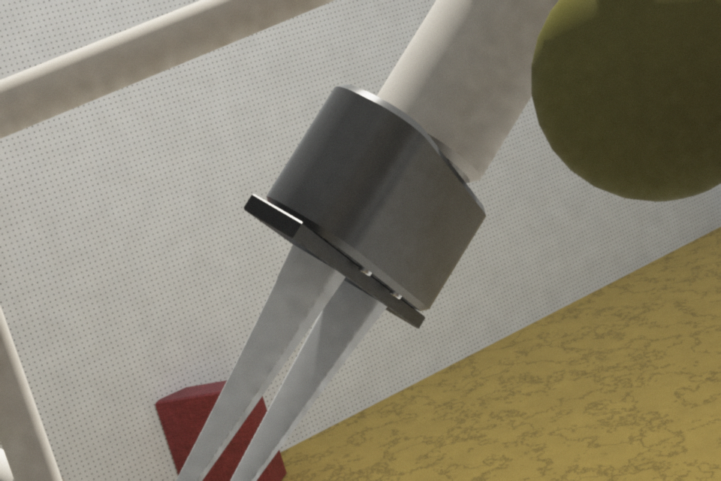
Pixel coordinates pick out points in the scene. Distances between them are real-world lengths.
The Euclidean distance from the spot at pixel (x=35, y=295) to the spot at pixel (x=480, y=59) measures 2.24 m.
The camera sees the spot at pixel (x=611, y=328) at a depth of 3.06 m.
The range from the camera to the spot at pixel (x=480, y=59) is 0.39 m.
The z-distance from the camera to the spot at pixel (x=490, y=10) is 0.39 m.
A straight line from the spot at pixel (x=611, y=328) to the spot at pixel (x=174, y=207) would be 1.25 m long.
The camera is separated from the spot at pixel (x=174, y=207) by 2.67 m.
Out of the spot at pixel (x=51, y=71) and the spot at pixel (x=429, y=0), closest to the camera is the spot at pixel (x=51, y=71).
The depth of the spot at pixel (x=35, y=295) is 2.49 m.
